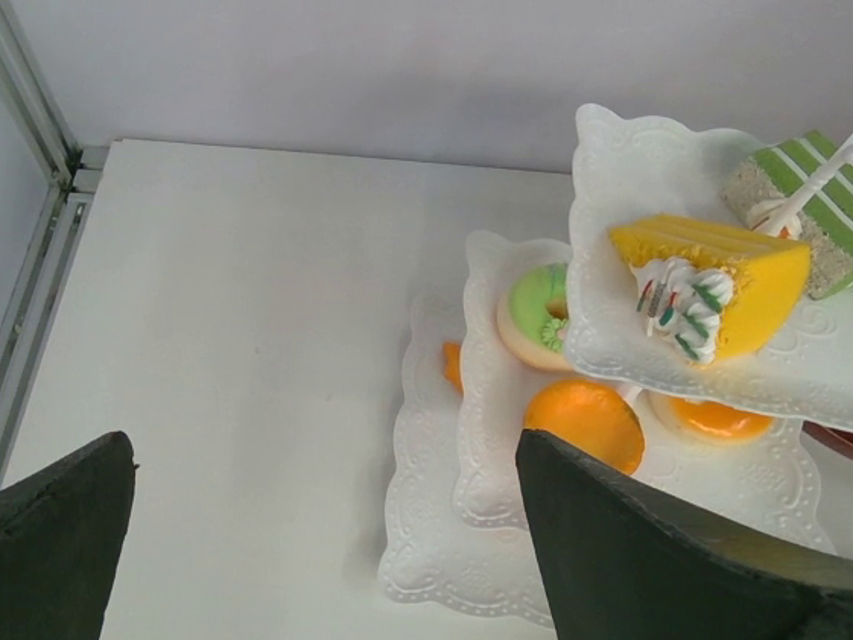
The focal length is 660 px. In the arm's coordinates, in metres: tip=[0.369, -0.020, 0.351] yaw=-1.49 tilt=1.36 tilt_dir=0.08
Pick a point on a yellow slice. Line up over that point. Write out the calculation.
Yellow slice: pixel (762, 259)
Spot straight below the gripper: (330, 621)
Error right in the image ≈ 0.148 m
Error up in the image ≈ 0.081 m
Image right, in the arm's axes = (cos(yaw), sin(yaw)) = (cos(-1.49), sin(-1.49)) = (0.081, -0.997)
Image up, in the arm's axes = (-sin(yaw), cos(yaw)) = (0.997, 0.081)
Move = error right × image right + error up × image up = 0.148 × (0.081, -0.997) + 0.081 × (0.997, 0.081) = (0.093, -0.141) m
Target = tip + move = (0.369, -0.020) + (0.093, -0.141) = (0.462, -0.161) m
Distance to move = √(0.093² + (-0.141)²) = 0.169 m
Lined up to begin with (within 0.02 m)? 0.169 ≥ 0.02, so no
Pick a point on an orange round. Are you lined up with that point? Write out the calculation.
Orange round: pixel (578, 409)
Spot straight below the gripper: (330, 621)
Error right in the image ≈ 0.133 m
Error up in the image ≈ 0.088 m
Image right, in the arm's axes = (cos(yaw), sin(yaw)) = (cos(-1.49), sin(-1.49)) = (0.081, -0.997)
Image up, in the arm's axes = (-sin(yaw), cos(yaw)) = (0.997, 0.081)
Move = error right × image right + error up × image up = 0.133 × (0.081, -0.997) + 0.088 × (0.997, 0.081) = (0.099, -0.125) m
Target = tip + move = (0.369, -0.020) + (0.099, -0.125) = (0.468, -0.145) m
Distance to move = √(0.099² + (-0.125)²) = 0.159 m
Lined up (within 0.02 m)? 0.159 ≥ 0.02, so no
